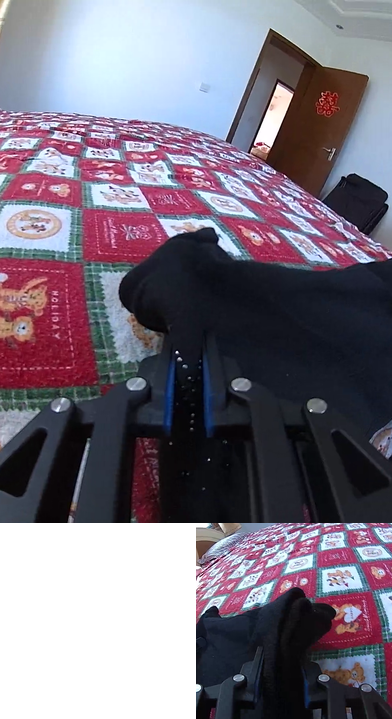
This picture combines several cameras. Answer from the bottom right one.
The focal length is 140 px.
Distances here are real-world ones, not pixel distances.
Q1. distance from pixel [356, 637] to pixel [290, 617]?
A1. 9.8 centimeters.

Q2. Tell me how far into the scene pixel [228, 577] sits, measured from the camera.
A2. 52.2 centimeters.

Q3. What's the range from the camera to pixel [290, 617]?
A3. 11.9 centimeters.

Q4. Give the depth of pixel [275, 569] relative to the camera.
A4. 40.0 centimeters.

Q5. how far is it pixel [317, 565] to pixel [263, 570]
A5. 19.9 centimeters.

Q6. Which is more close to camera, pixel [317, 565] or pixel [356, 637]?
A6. Pixel [356, 637].

